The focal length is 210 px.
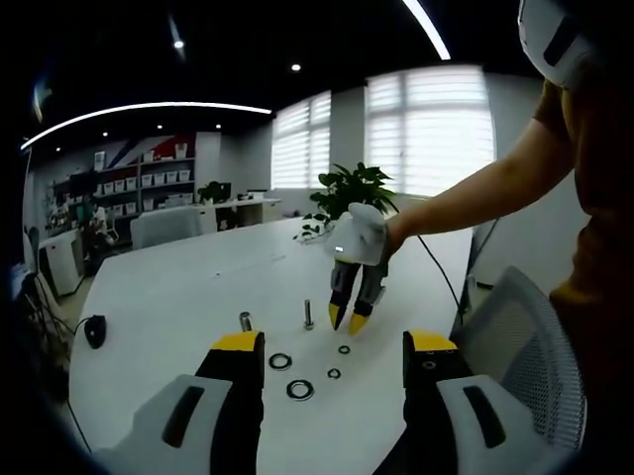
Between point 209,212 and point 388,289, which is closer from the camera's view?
point 388,289

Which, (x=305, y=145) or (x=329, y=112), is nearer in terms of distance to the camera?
(x=329, y=112)

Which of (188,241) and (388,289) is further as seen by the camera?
(188,241)

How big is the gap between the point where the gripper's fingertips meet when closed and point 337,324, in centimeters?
22.9

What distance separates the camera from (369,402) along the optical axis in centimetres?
20.8

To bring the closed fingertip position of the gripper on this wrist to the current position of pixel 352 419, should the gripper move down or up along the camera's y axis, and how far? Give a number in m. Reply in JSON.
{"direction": "down", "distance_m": 0.151}

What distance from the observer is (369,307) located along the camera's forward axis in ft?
0.969

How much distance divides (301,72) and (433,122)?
2.546 meters

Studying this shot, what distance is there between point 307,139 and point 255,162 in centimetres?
182.2

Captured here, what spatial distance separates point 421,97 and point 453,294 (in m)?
2.655

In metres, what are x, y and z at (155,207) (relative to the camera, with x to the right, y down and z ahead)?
(-3.531, -0.748, 3.226)

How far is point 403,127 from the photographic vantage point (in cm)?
227.4

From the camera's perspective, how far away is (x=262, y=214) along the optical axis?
3.147 meters

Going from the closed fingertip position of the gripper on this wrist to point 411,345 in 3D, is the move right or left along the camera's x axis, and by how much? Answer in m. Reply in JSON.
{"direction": "right", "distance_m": 0.039}

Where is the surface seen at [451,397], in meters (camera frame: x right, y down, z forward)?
(0.043, 0.053, 0.047)

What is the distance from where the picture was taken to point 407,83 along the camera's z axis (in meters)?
2.032

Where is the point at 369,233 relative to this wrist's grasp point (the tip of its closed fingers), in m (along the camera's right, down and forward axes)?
(0.048, -0.071, 0.125)

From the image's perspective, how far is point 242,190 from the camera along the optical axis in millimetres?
5124

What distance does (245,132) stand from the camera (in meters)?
4.768

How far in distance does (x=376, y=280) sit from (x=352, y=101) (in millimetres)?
3232

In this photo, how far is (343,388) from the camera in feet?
0.765

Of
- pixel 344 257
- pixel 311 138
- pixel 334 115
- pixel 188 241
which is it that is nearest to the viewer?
pixel 344 257

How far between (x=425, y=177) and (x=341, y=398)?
256.8cm

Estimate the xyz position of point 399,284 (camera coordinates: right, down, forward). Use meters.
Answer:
(0.200, 0.111, 0.538)

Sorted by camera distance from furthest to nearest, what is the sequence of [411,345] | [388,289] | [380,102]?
[380,102] → [388,289] → [411,345]

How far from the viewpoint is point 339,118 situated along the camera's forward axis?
112.37 inches

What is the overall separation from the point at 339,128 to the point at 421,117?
129.5 cm
